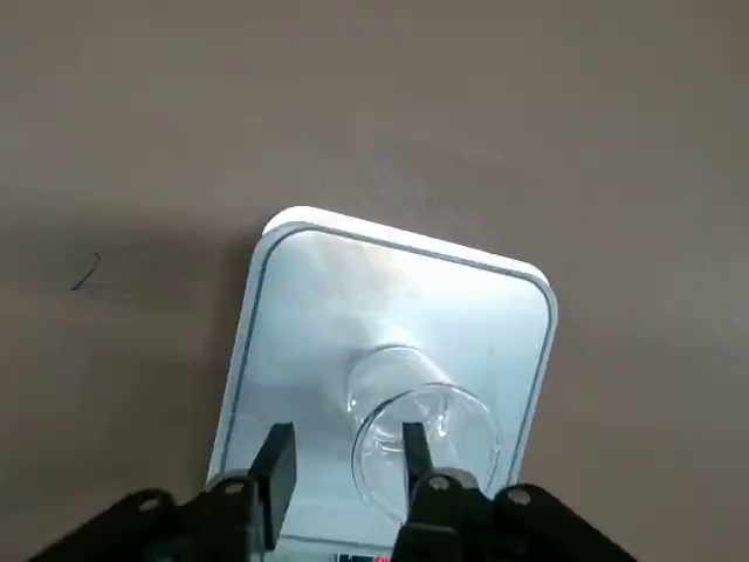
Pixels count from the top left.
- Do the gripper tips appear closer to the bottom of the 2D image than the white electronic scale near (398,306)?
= yes
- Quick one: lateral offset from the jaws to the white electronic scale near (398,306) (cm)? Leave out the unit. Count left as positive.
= -1.8
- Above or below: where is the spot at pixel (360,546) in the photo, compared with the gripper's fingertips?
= below
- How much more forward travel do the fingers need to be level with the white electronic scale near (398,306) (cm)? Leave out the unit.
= 4.8
